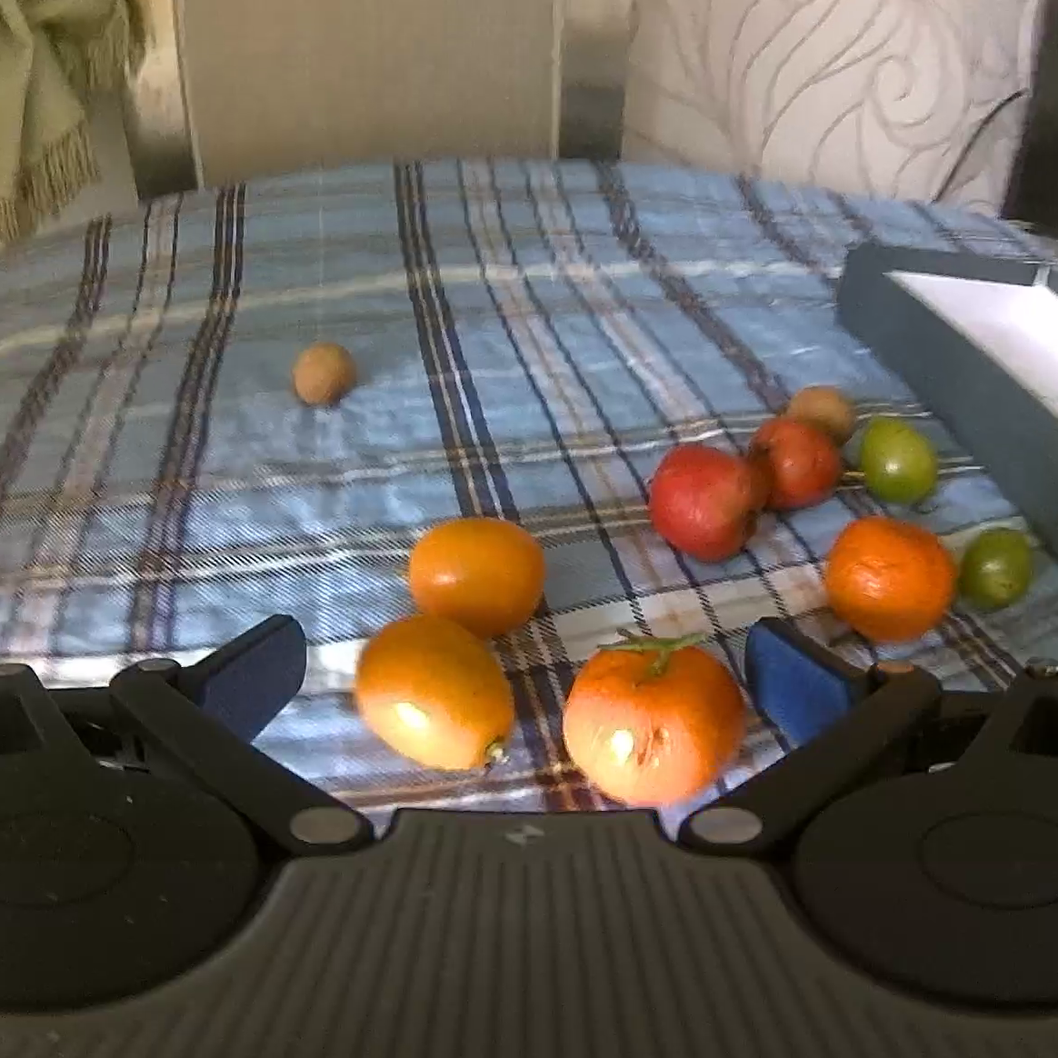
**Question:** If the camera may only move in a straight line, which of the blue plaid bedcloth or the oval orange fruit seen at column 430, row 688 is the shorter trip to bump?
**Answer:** the oval orange fruit

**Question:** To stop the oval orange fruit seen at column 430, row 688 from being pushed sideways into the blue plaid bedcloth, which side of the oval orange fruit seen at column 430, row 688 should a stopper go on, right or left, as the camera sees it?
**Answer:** left

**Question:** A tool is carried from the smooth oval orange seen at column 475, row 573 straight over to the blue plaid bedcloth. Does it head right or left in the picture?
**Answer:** left

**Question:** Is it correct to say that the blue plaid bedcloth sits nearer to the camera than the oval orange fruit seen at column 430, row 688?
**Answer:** no

